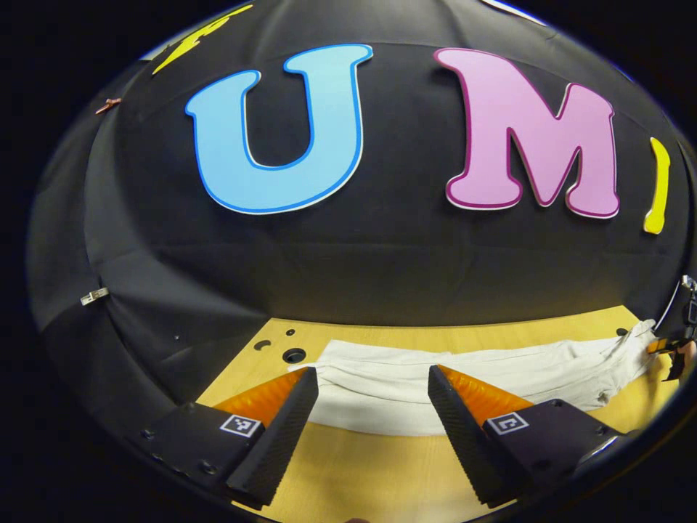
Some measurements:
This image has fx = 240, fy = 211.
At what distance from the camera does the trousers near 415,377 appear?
36.1 centimeters
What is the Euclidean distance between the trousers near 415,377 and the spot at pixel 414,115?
47.6 centimeters
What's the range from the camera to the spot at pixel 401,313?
46.3 centimeters
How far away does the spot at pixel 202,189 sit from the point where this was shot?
35.6 centimeters
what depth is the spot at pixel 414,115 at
24.0 centimeters
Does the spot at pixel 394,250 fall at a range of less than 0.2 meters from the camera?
No
